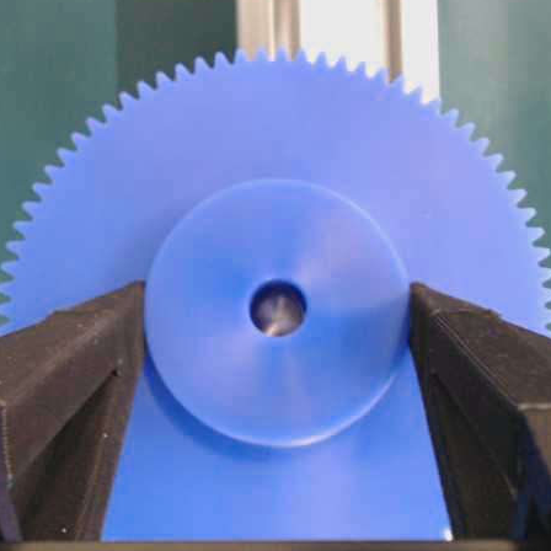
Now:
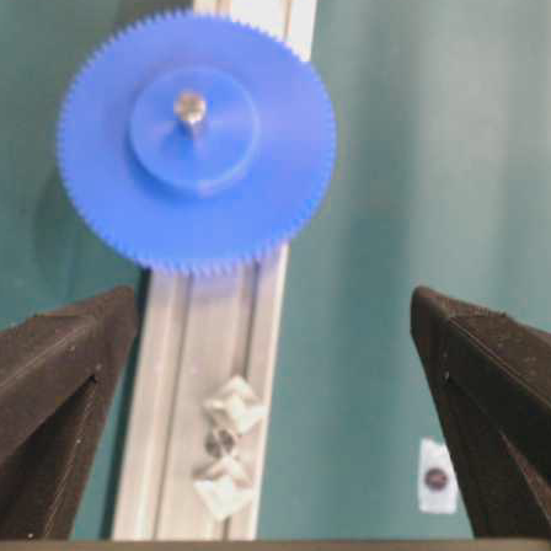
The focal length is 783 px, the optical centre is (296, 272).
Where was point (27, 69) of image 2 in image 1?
[22, 49]
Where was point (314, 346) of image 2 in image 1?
out of view
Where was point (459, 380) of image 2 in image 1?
on the gripper
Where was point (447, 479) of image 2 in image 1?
out of view
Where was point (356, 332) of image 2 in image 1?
out of view
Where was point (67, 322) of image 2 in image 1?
on the gripper
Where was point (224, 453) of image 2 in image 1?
out of view
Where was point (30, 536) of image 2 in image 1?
on the gripper
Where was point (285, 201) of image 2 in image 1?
hidden
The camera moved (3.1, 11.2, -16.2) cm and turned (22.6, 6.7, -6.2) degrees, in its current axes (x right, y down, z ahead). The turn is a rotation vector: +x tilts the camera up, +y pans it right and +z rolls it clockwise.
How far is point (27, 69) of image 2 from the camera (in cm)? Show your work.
Same point in image 1: (22, 49)
Lens distortion: small
With the camera's turn undone = (22, 49) rotated by (-22.6, -6.7, 6.2) degrees = (-63, 327)
Disparity in y = 327 - 69 = 258 px
Pixels from centre = 327 - 272 = 55 px
Depth = (focal length * move down - pixels from centre * move ahead) / disparity = (783 * 11.2 - 55 * (-16.2)) / 258 = (8769.6 - (-891)) / 258 = 9660.6 / 258 = 37.4 cm
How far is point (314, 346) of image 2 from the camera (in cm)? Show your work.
Same point in image 1: out of view, so can't triangulate
Depth by eye ≈ 35.5 cm
